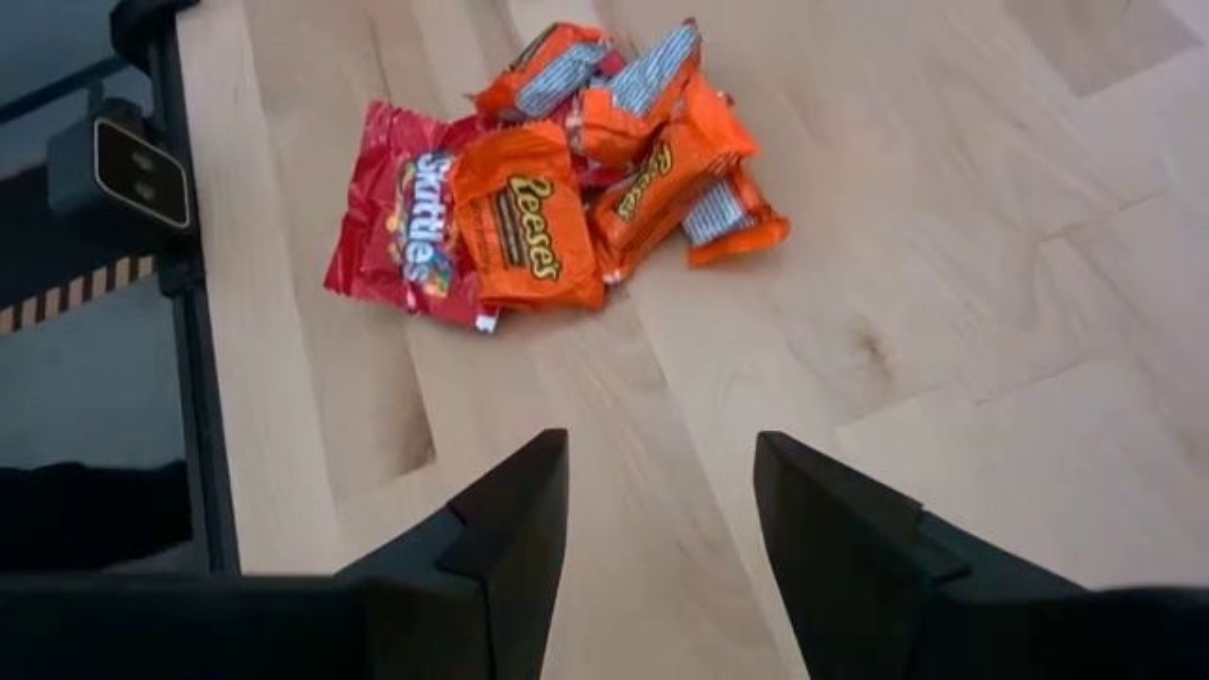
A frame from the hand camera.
Input: For my lab report, what is the width of the orange packet at (x=732, y=225) (m)? Format: JSON
Output: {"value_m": 0.04}
Input: For my lab report, what is the width of the orange pack at (x=518, y=206) (m)? Format: JSON
Output: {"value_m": 0.05}
Input: Please give distance of the orange packet at (x=732, y=225) from the red shiny packet at (x=401, y=265). Answer in m. Format: JSON
Output: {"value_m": 0.13}
Input: Could you tell me how long the orange pack at (x=518, y=206) is in the real world (m)? Format: JSON
Output: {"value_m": 0.07}
